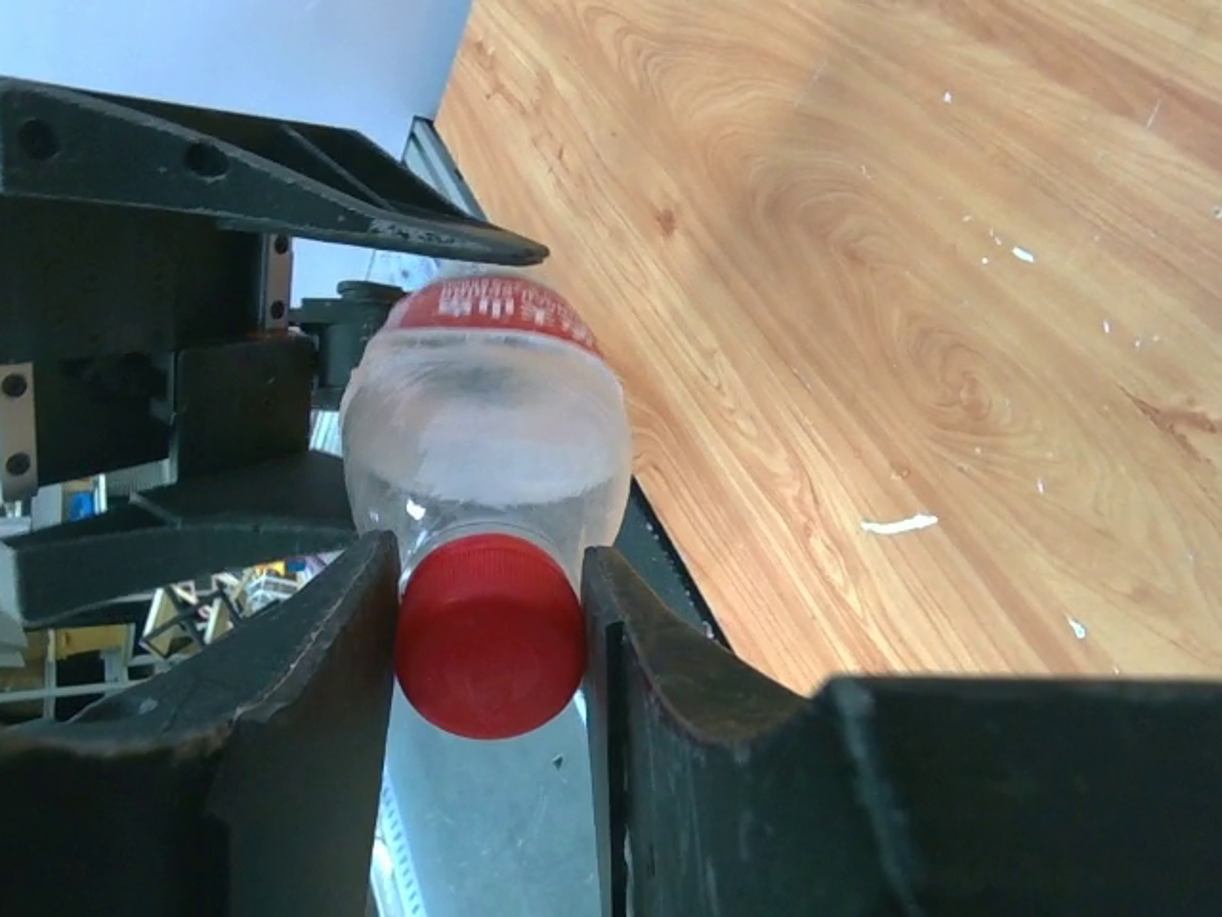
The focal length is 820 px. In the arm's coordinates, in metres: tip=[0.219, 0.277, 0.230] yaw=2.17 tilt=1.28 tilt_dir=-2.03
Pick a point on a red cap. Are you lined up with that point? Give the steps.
Red cap: at (487, 665)
Spot straight below the gripper: (1088, 543)
Gap right in the picture ~ 0.015 m (as if seen from straight overhead; perspective puts the point's pixel left of the landing spot)
Gap up in the picture ~ -0.017 m
Picture right, in the arm's axes = (cos(yaw), sin(yaw)) = (cos(2.17), sin(2.17)) = (-0.564, 0.826)
Picture up, in the arm's axes = (-sin(yaw), cos(yaw)) = (-0.826, -0.564)
Move = gap right * picture right + gap up * picture up = 0.015 * (-0.564, 0.826) + (-0.017) * (-0.826, -0.564) = (0.006, 0.022) m
Goal = tip + move = (0.219, 0.277) + (0.006, 0.022) = (0.225, 0.299) m
Distance to move = sqrt(0.006**2 + 0.022**2) = 0.023 m
Lined up (within 0.02 m)? 0.023 >= 0.02, so no
